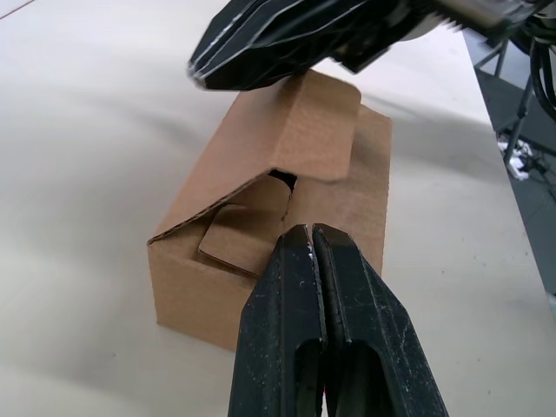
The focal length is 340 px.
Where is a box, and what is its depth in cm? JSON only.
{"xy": [296, 154], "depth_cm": 9.7}
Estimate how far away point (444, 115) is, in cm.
30.2
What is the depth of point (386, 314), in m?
0.063
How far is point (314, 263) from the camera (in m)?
0.073
